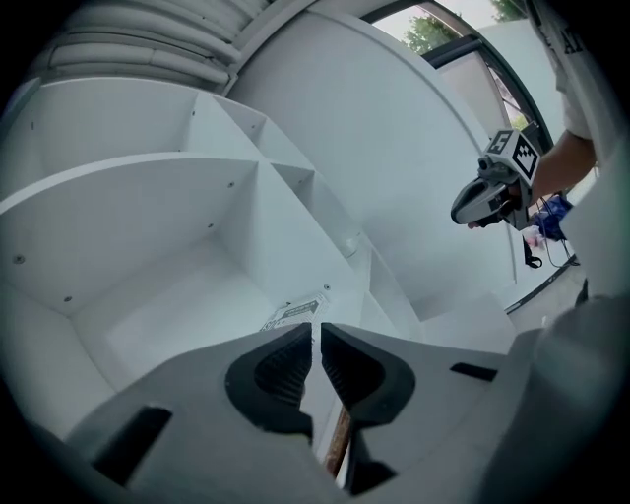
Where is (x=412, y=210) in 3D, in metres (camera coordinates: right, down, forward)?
(0.524, -0.217, 0.702)

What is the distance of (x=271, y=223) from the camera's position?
27.9 cm

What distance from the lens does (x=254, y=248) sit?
318mm

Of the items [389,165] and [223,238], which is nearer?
[223,238]

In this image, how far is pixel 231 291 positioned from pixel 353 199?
28.97 inches

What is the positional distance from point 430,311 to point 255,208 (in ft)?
3.98

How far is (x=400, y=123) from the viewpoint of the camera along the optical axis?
559 mm

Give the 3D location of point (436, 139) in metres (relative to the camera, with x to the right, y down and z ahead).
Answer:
(0.620, -0.571, 0.525)

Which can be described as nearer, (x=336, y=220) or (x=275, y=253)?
(x=275, y=253)

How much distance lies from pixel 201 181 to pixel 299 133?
813 mm

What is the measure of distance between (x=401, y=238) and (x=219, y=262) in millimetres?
858

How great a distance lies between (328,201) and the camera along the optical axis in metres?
0.50

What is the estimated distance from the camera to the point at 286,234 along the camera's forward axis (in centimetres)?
27.8

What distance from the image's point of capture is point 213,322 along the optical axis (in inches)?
9.77

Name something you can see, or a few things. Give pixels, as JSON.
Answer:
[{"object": "book", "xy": [292, 313]}]

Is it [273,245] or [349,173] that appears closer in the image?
[273,245]

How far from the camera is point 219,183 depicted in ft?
0.69

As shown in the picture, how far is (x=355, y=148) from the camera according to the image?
2.237ft
